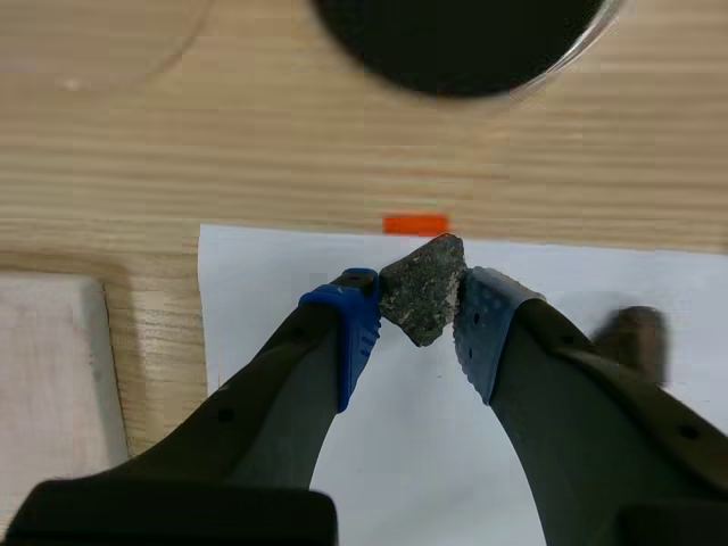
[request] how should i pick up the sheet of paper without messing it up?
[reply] clear off anything resting on it, then lift it gently by the edges so it doesn't crease or tear.
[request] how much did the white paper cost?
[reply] can't tell from the photo
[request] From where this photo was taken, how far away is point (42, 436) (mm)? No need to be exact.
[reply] About 151 mm
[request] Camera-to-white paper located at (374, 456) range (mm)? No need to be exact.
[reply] About 161 mm
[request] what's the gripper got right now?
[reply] it's holding a small, rough grey rock between its blue-tipped fingers.
